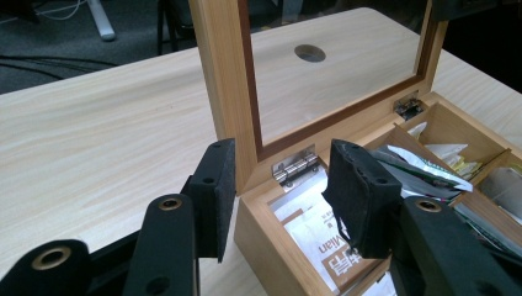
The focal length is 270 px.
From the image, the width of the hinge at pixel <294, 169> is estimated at 19 mm.
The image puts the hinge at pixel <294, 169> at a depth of 183 mm.
